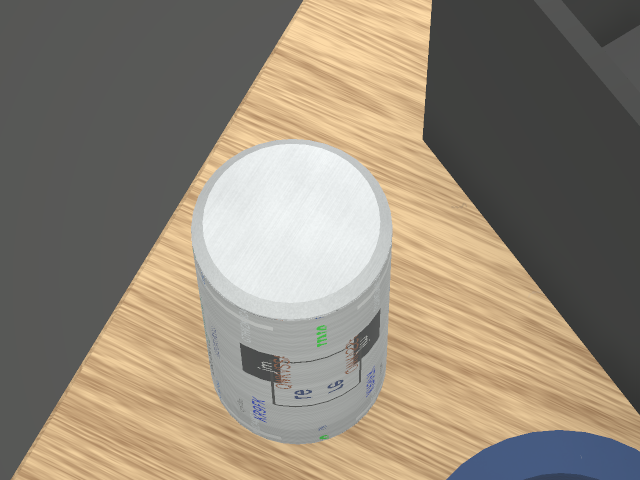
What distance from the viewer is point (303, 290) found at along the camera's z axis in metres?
0.683

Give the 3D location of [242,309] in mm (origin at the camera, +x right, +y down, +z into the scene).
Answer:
(-25, 22, 686)

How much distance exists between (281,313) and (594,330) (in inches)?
6.11

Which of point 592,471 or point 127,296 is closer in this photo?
point 592,471

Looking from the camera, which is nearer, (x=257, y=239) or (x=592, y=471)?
(x=257, y=239)

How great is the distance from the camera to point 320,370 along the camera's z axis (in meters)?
0.724

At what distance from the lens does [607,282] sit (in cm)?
74.9

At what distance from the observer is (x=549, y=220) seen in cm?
76.7

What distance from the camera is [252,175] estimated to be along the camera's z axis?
70.1 centimetres

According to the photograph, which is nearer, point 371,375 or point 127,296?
point 371,375

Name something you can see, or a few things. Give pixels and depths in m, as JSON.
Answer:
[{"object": "can", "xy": [294, 288], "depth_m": 0.683}]

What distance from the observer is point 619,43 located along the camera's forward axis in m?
0.860

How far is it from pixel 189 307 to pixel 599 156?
0.633ft

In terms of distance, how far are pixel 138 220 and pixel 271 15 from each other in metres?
0.216

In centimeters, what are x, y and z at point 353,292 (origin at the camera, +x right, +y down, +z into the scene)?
(1.1, 1.7, 68.5)

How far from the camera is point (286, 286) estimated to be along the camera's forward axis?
0.683m

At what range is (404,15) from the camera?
0.871 meters

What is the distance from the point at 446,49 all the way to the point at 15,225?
0.963 meters
